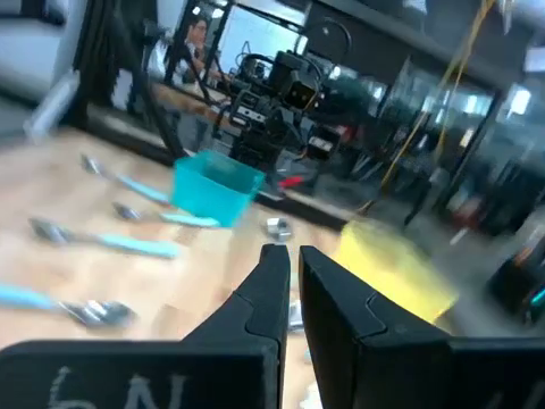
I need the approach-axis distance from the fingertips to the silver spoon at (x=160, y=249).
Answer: I'd say 0.298 m.
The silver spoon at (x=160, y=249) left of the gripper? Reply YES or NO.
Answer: YES
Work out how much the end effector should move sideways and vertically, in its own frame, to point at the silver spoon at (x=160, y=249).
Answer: Move 0.137 m to the left and 0.152 m down.
